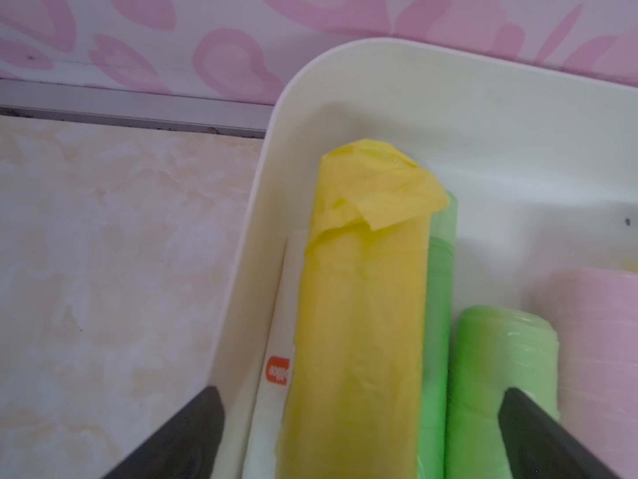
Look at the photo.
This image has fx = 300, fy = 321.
- Would getting the yellow roll @ [350, 420] to the pink roll @ [606, 308] involve moving it closer to the camera or farther from the camera?
1: closer
2: farther
- 2: farther
- To get the yellow roll @ [350, 420] over to the shallow cream-white plastic storage box @ [591, 173], would it have to move closer to the camera or farther from the camera?
1: farther
2: closer
- 1: farther
- To end up at the yellow roll @ [350, 420], should the pink roll @ [606, 308] be nudged left or right?
1: right
2: left
- 2: left
- Which side of the shallow cream-white plastic storage box @ [591, 173] are the jaws on in the picture, left or right?
1: right
2: left
- 2: left
